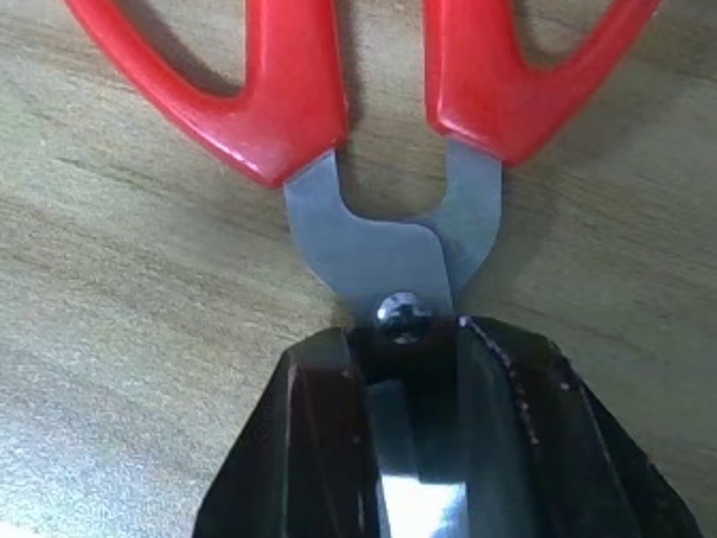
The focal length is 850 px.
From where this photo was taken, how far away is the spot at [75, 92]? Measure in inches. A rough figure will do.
about 4 inches
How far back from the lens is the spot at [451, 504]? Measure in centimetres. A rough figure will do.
about 10 centimetres
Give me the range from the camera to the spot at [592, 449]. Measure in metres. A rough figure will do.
about 0.07 metres
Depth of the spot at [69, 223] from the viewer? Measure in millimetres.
about 111 millimetres
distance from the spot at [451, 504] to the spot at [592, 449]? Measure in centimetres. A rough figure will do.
about 3 centimetres
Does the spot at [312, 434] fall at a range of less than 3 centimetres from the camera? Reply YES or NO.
NO
